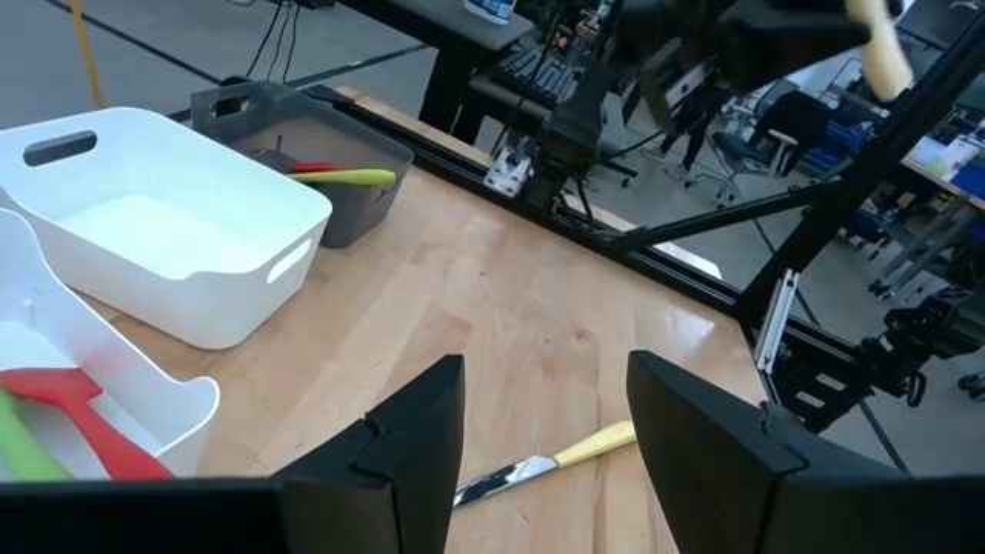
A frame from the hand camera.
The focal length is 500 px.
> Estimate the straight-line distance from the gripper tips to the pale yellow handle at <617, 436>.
35.5 cm.
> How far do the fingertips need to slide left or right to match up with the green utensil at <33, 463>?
19.1 cm to the left.
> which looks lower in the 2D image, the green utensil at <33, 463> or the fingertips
The green utensil at <33, 463>.
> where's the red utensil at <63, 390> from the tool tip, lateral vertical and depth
23.3 cm to the left, then 8.3 cm down, then 12.2 cm forward.
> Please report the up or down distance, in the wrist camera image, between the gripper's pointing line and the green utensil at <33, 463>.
7.7 cm down.
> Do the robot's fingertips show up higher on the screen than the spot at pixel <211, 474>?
Yes.
